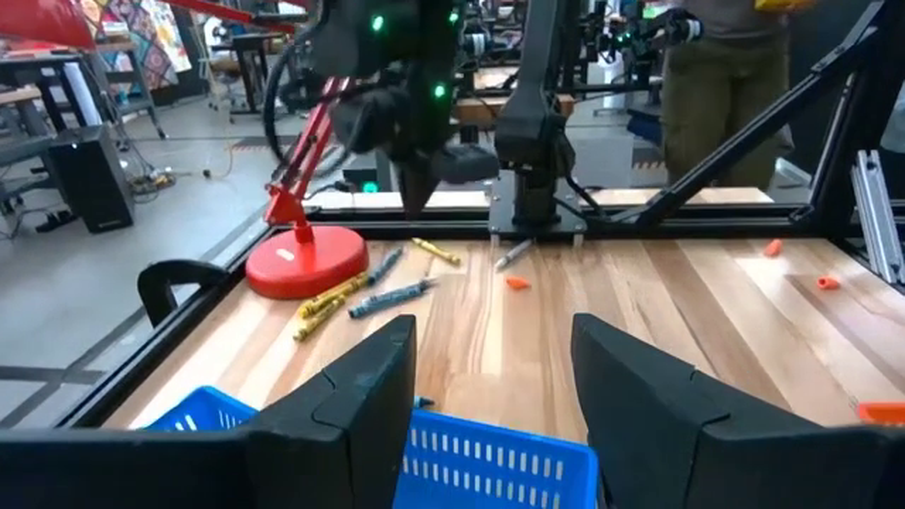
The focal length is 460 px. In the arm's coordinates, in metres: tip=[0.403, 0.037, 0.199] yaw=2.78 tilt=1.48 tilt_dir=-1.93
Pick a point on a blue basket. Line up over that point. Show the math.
Blue basket: pixel (475, 465)
Where the gripper would land: below the image
Offset right in the image ~ -0.008 m
Offset up in the image ~ 0.112 m
Image right, in the arm's axes = (cos(yaw), sin(yaw)) = (cos(2.78), sin(2.78)) = (-0.935, 0.354)
Image up, in the arm's axes = (-sin(yaw), cos(yaw)) = (-0.354, -0.935)
Move = offset right * image right + offset up * image up = -0.008 * (-0.935, 0.354) + 0.112 * (-0.354, -0.935) = (-0.032, -0.108) m
Target = tip + move = (0.403, 0.037) + (-0.032, -0.108) = (0.371, -0.071) m
Distance to move = sqrt((-0.032)**2 + (-0.108)**2) = 0.113 m
Lined up already (within 0.02 m)? 0.113 >= 0.02, so no
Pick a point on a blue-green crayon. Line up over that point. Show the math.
Blue-green crayon: pixel (378, 303)
Where the gripper would land: below the image
Offset right in the image ~ -0.105 m
Offset up in the image ~ 0.337 m
Image right, in the arm's axes = (cos(yaw), sin(yaw)) = (cos(2.78), sin(2.78)) = (-0.935, 0.354)
Image up, in the arm's axes = (-sin(yaw), cos(yaw)) = (-0.354, -0.935)
Move = offset right * image right + offset up * image up = -0.105 * (-0.935, 0.354) + 0.337 * (-0.354, -0.935) = (-0.021, -0.352) m
Target = tip + move = (0.403, 0.037) + (-0.021, -0.352) = (0.382, -0.315) m
Distance to move = sqrt((-0.021)**2 + (-0.352)**2) = 0.353 m
Lined up already (within 0.02 m)? 0.353 >= 0.02, so no
